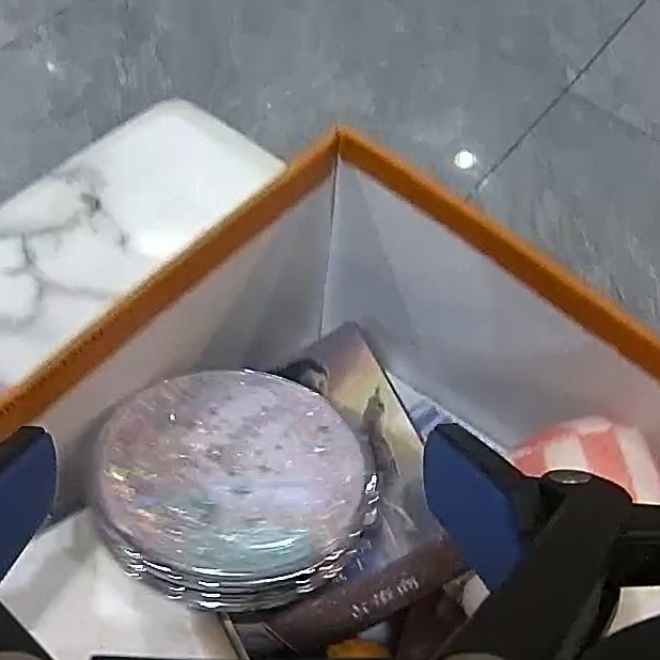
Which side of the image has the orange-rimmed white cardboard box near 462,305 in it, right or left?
Right.

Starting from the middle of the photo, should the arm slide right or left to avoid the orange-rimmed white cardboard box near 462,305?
Left.

